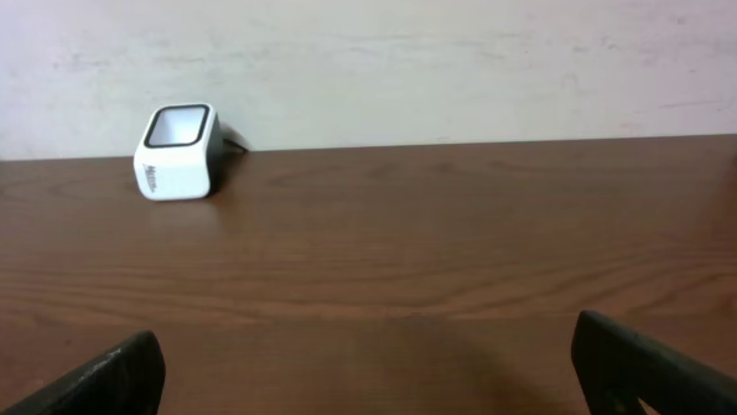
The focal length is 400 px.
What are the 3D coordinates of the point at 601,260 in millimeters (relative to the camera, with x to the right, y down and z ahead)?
(210, 48, 366)

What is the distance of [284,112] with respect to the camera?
1.912ft

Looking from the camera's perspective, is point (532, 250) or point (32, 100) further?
point (32, 100)

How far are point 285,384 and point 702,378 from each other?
24.9 cm

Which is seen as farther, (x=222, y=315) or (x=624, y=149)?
(x=624, y=149)

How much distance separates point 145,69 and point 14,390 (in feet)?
1.42

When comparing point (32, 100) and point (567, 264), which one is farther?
point (32, 100)

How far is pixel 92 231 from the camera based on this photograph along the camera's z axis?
44.0cm

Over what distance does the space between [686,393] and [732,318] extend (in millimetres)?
331

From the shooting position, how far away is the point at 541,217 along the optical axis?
429 millimetres

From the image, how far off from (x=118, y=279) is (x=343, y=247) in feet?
0.70

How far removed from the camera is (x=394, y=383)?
0.27 m

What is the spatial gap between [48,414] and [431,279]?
12.26 inches

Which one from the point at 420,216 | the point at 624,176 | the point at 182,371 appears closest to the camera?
the point at 182,371

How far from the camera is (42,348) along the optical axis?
0.30 m

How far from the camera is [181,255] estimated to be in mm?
395

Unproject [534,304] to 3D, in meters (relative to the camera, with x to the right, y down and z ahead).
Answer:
(0.133, 0.077, 0.323)

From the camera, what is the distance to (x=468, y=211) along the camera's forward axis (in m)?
0.45

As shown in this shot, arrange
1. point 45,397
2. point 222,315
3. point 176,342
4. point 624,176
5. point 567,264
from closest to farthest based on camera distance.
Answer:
point 45,397
point 176,342
point 222,315
point 567,264
point 624,176

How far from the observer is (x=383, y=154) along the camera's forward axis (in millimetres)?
583

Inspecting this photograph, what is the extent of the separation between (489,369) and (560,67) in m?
0.45

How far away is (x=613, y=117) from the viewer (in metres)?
0.59

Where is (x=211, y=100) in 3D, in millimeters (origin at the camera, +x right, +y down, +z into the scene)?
(-227, -154, 574)
